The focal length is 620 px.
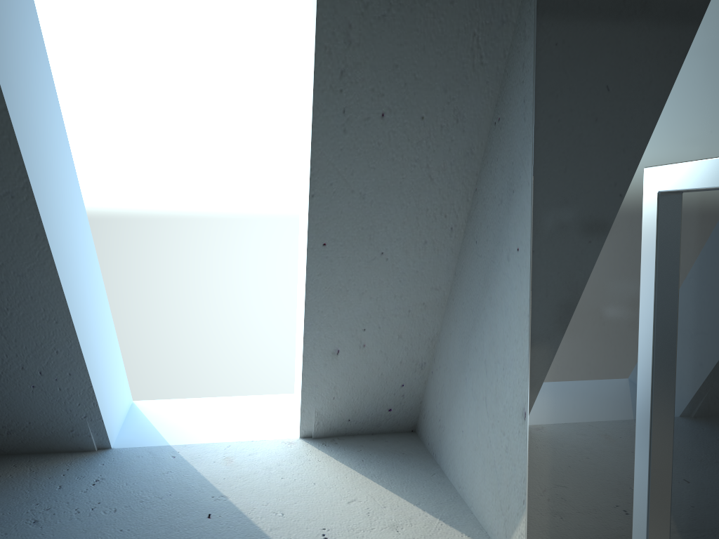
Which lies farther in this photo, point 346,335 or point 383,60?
point 346,335

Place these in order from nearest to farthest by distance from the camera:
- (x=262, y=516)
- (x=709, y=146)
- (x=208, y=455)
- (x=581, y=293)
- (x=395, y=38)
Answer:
1. (x=709, y=146)
2. (x=581, y=293)
3. (x=395, y=38)
4. (x=262, y=516)
5. (x=208, y=455)

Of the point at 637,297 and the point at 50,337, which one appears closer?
the point at 637,297

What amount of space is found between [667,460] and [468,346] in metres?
1.02

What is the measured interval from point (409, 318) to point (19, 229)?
1113 millimetres

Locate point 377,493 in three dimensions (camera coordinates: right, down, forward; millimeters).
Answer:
(53, 661, 1834)

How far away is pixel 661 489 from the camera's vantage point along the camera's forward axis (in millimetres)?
706

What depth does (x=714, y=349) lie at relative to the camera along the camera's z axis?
777mm

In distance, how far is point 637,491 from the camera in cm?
72

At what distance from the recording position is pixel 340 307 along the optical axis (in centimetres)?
188

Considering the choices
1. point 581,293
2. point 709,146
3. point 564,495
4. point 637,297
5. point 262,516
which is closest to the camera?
point 709,146

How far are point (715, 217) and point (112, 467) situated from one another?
6.28 feet

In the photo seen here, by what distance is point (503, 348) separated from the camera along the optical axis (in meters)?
1.47

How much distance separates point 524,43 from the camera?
1327 mm

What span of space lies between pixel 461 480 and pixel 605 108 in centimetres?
118

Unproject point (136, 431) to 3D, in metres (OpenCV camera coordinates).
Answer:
(-0.83, 0.61, 2.32)

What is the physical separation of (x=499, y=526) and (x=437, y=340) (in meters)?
0.66

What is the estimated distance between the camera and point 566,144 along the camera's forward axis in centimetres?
115

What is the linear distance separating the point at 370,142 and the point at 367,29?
0.28 metres

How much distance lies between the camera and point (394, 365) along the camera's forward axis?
2095mm

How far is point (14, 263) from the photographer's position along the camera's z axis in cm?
163

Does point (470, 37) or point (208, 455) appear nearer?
point (470, 37)

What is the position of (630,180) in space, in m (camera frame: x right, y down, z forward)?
(0.41, -0.14, 0.95)
